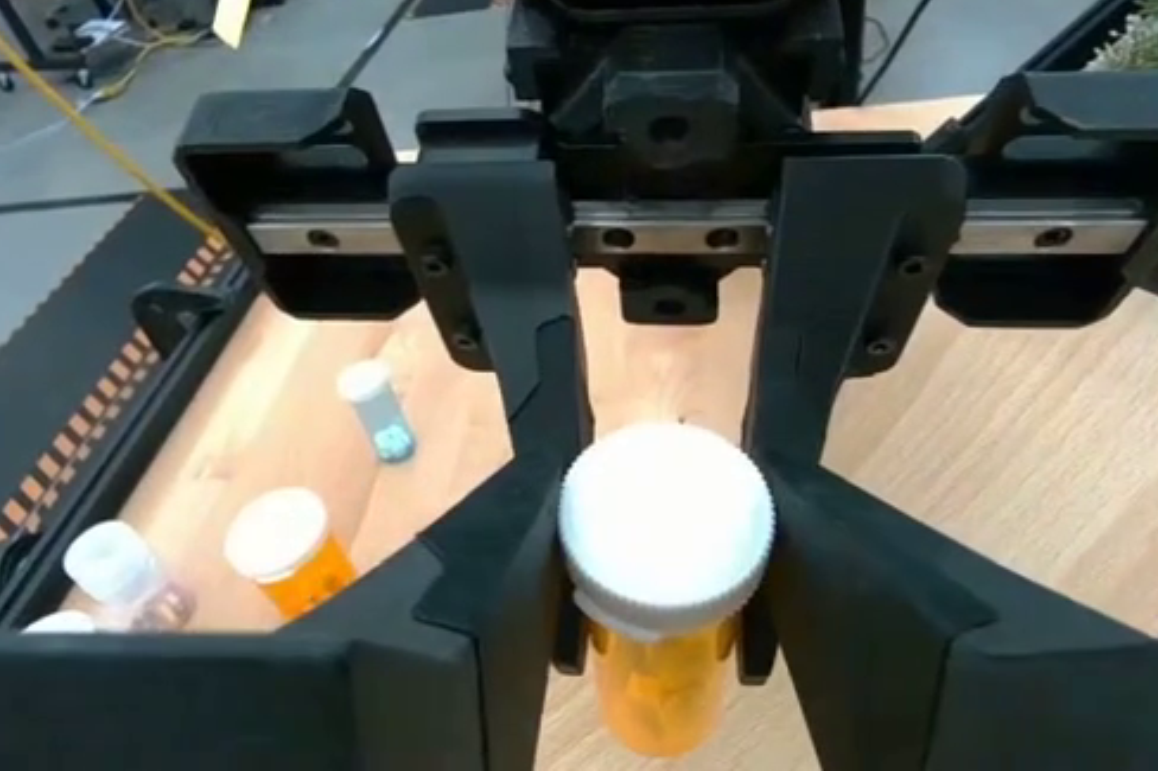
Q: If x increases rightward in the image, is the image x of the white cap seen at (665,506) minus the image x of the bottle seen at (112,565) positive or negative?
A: Positive
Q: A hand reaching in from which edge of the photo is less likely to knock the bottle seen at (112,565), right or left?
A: Right
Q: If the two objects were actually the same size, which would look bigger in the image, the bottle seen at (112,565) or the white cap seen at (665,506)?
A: The white cap
